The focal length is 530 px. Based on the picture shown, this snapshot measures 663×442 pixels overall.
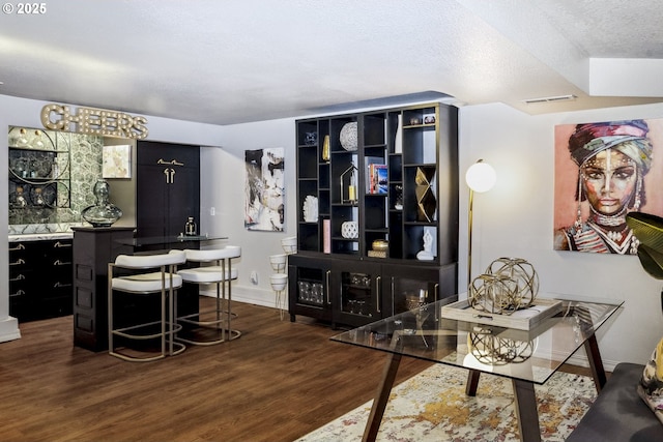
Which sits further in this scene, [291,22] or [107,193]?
[107,193]

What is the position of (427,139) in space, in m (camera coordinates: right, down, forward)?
(0.92, -0.79, 5.08)

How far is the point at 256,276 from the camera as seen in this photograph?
6586mm

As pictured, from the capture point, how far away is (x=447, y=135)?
4.73m

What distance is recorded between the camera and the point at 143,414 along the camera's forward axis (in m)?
3.22

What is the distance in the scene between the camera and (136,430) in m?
3.00

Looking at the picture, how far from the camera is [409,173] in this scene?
16.2 feet

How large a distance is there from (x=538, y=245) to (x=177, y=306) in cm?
340

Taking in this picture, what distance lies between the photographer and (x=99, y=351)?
450cm

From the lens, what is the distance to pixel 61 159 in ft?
21.3

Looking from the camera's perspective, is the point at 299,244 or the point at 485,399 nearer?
the point at 485,399

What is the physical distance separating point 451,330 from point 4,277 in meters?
4.24

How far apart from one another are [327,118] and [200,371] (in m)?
2.75

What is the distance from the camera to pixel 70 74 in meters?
3.93

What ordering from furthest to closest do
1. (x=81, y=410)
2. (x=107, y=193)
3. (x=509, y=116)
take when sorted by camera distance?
(x=107, y=193) > (x=509, y=116) > (x=81, y=410)

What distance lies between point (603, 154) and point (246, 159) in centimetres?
405

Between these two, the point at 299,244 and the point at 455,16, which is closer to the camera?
the point at 455,16

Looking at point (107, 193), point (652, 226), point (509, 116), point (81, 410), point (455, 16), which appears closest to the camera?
point (455, 16)

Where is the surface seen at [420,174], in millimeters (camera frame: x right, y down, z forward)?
(815, -429, 4855)

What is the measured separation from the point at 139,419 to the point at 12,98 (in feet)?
11.3

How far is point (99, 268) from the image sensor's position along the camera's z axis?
4.52 metres

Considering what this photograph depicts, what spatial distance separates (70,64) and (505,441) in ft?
12.0

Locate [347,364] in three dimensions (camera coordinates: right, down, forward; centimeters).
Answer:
(13, 115, 420)
